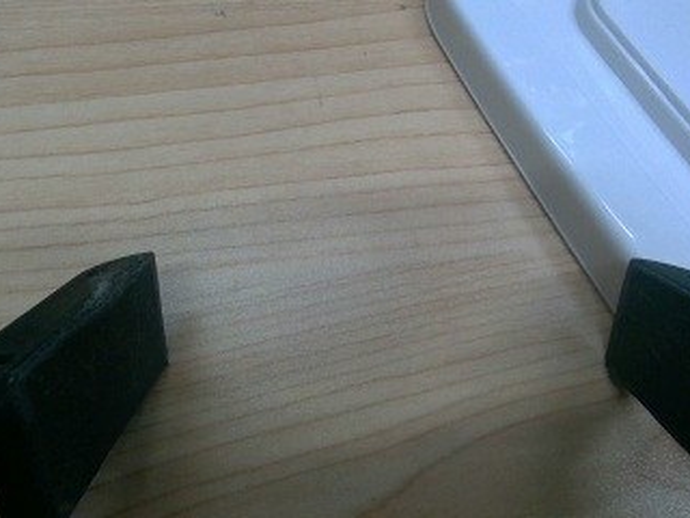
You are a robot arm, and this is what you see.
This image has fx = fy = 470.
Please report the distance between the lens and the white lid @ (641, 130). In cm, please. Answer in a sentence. The white lid @ (641, 130) lies at roughly 11.4 cm from the camera.
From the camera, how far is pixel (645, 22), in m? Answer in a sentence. In camera coordinates, pixel (645, 22) has a depth of 0.128 m.
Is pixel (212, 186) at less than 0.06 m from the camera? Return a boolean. false
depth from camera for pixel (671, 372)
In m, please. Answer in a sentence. The estimated depth of pixel (671, 372) from the camera is 0.071 m.
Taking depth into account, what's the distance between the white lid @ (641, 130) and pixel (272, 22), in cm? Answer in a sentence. The direct distance between the white lid @ (641, 130) and pixel (272, 22) works out to 10.6 cm.
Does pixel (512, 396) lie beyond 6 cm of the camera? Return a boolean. true
